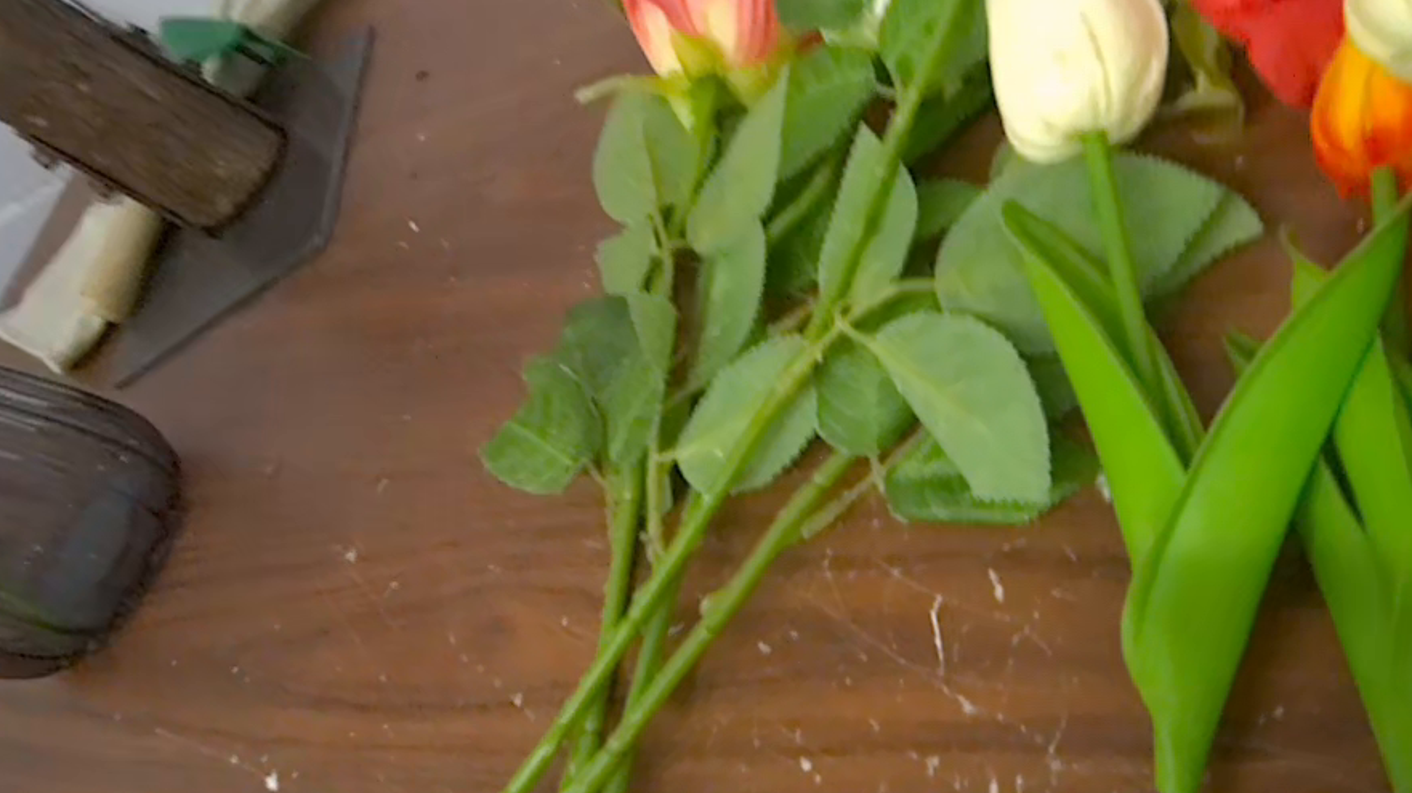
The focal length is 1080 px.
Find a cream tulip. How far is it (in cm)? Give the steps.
Position in the image: (1076, 20)
Endpoints: (989, 47), (1168, 32)
Apparent size = √((1168 − 989)² + (47 − 32)²) = 180 px
Actual size ≈ 3.7 cm
Distance from the camera = focal length × actual size / apparent size = 1080 × 3.7 / 180 = 22.2 cm
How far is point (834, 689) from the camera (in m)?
0.246
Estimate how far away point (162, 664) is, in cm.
39.5
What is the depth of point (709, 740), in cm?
25.7
